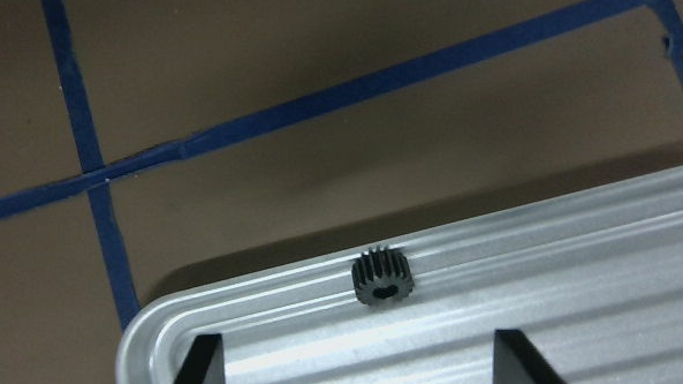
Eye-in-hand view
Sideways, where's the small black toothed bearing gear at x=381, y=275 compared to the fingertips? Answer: Right by 1.1 cm
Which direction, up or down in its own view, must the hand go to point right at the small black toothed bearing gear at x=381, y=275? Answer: Up
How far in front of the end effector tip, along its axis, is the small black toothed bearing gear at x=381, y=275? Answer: 3.2 cm
